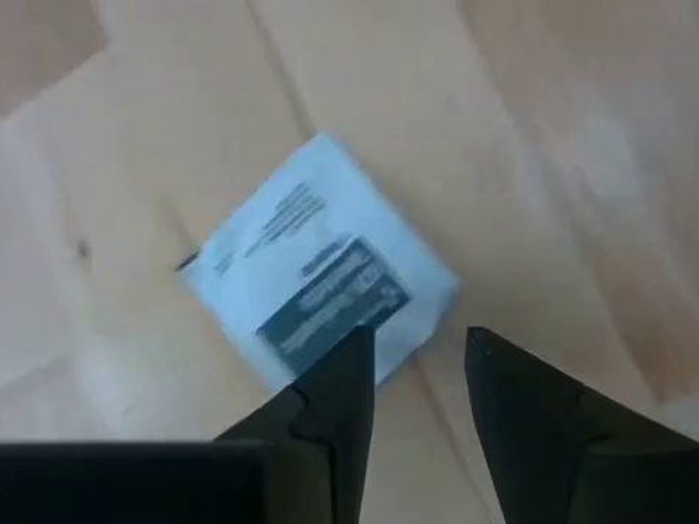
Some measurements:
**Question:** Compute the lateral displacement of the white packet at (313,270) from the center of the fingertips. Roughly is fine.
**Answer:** 3 centimeters left.

